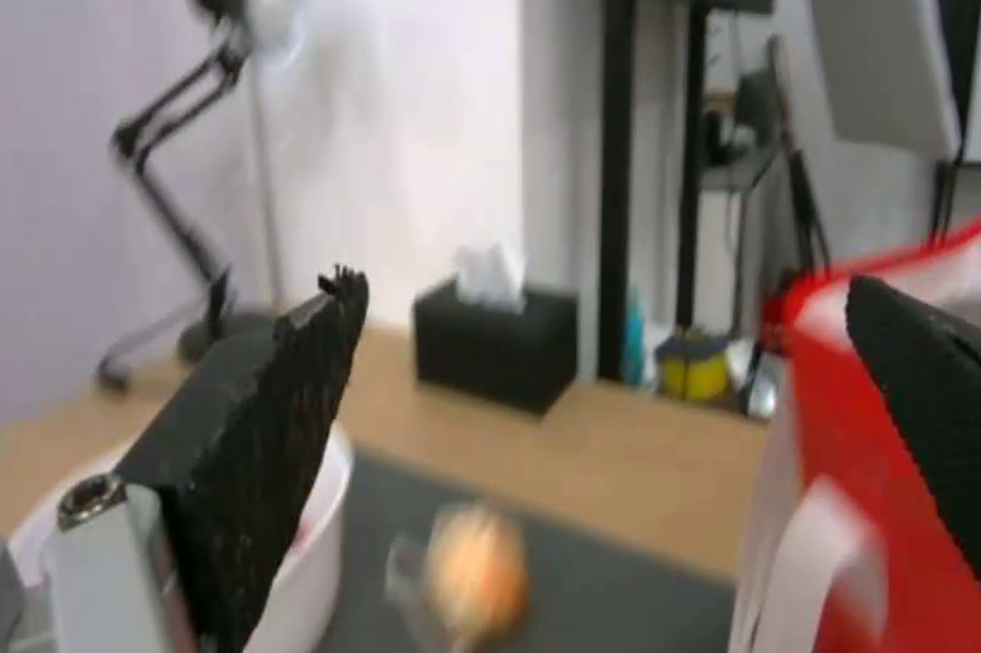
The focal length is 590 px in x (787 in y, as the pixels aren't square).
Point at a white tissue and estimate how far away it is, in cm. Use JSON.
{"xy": [491, 274], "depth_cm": 80.2}
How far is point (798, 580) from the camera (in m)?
0.18
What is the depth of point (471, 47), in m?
0.84
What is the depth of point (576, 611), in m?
0.50
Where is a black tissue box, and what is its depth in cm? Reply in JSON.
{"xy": [515, 358], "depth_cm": 75.8}
